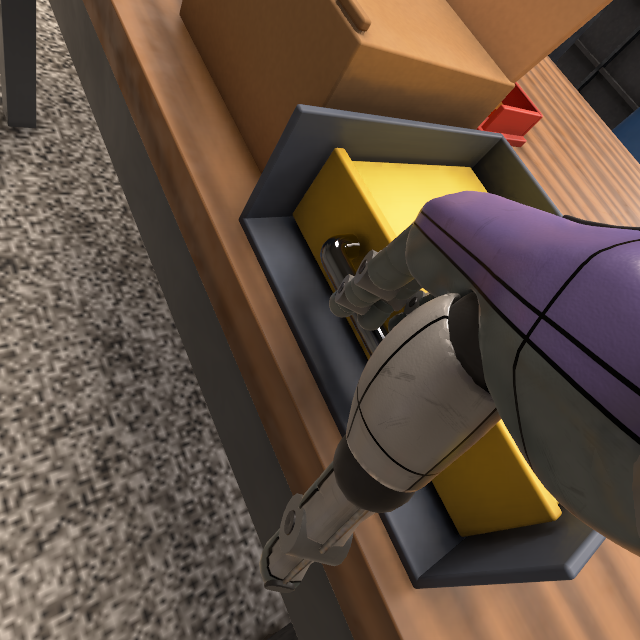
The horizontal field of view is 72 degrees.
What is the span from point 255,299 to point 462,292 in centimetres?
20.9

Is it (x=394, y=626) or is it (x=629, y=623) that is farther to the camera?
(x=629, y=623)

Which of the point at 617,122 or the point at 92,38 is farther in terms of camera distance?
the point at 617,122

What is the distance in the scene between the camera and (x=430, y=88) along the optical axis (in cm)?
31.9

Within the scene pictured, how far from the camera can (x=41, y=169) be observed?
1254 mm

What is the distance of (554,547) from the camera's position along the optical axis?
0.194m

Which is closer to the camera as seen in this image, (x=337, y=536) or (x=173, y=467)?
(x=337, y=536)

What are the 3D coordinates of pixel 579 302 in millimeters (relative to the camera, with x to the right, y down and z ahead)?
(37, -3, 64)

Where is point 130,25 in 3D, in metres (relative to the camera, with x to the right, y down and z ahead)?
(-0.159, -0.247, 0.371)

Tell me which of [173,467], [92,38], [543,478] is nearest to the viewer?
[543,478]

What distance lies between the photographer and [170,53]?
1.242 ft

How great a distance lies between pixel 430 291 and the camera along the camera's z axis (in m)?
0.120

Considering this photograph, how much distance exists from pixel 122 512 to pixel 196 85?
888 millimetres

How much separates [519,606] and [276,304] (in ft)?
0.796

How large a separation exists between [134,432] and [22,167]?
815 millimetres

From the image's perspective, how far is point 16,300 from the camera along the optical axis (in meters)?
1.049

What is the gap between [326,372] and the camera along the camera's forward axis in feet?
0.920

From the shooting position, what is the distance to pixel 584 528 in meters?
0.198

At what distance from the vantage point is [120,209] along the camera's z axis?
1.315 metres

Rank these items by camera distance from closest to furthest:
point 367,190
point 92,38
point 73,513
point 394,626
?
1. point 394,626
2. point 367,190
3. point 92,38
4. point 73,513

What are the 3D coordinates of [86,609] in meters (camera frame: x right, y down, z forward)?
(-0.441, 0.547, 0.836)

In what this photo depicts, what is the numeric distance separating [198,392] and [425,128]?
0.979 meters

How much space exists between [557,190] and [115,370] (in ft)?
3.285
